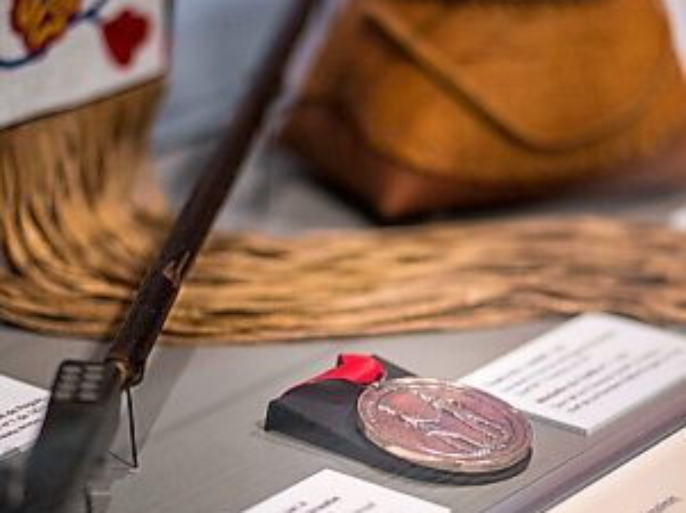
Depth of the black rod from the viewer?
=> 1.49 m
Along whichever side is longest, how long is the bronze medal?
=> 0.08 m
What's the biggest dimension of the black medal stand @ (345, 432)?
=> 0.11 m
